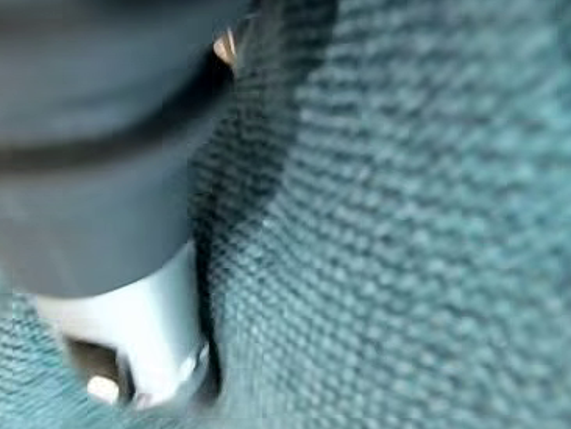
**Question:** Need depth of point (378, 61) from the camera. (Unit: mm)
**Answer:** About 63 mm

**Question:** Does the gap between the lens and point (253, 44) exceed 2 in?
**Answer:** Yep

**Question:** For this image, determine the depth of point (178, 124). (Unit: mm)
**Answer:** About 61 mm

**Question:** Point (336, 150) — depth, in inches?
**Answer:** About 2.7 in

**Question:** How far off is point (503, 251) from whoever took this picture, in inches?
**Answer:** About 2.1 in

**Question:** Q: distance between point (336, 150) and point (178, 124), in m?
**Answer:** About 0.022 m

